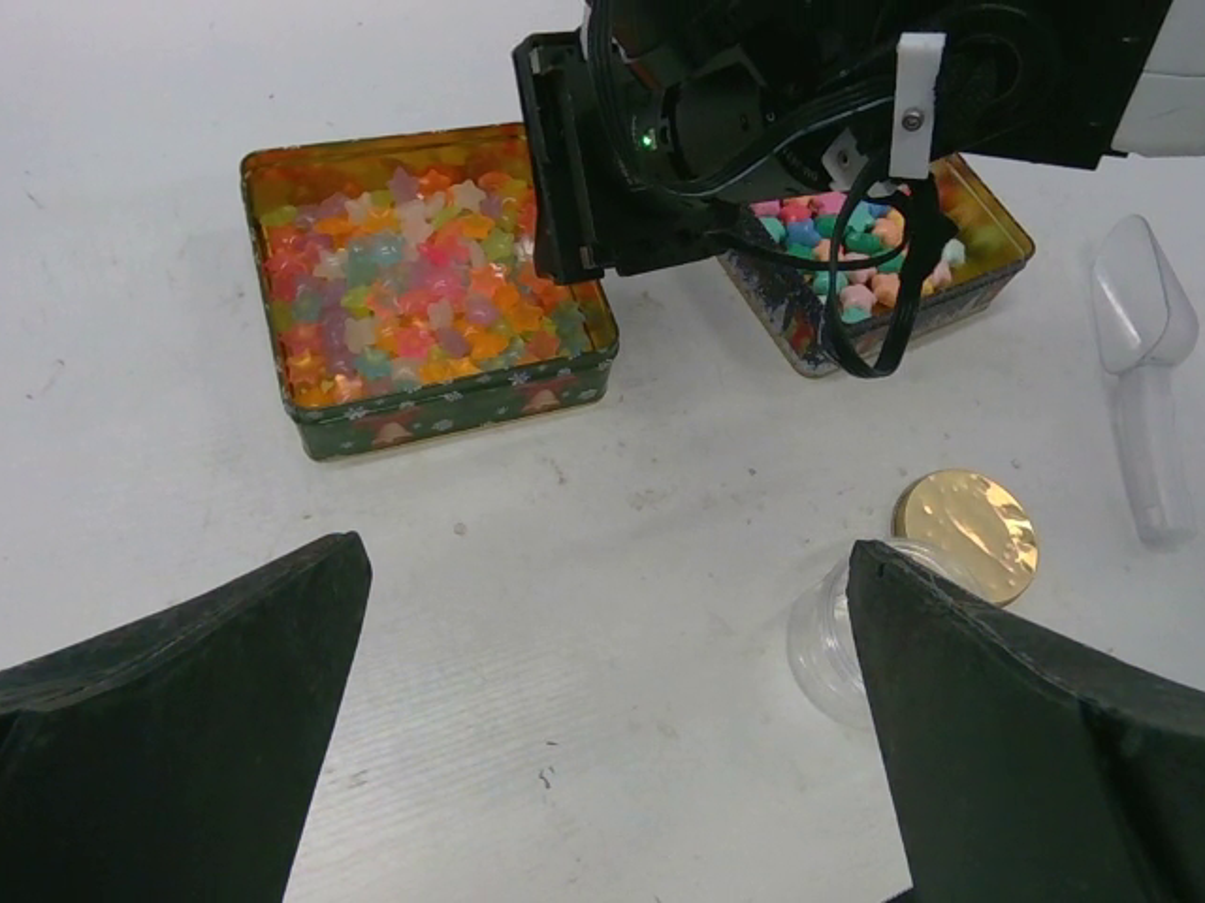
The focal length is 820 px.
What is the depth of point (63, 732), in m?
0.070
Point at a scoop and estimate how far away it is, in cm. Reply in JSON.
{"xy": [1145, 318], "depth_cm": 56.3}
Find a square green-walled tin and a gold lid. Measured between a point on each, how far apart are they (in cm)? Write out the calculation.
Square green-walled tin: pixel (358, 414), depth ≈ 39.6 cm
Gold lid: pixel (963, 516), depth ≈ 46.6 cm
Offset in the image plane ≈ 32.7 cm
Depth offset = 46.6 − 39.6 = 7.0 cm
Straight-line distance = √(offset in the image plane² + depth offset²) = √(32.7² + 7.0²) = 33.4 cm
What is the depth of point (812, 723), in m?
0.408
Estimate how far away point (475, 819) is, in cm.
36.2
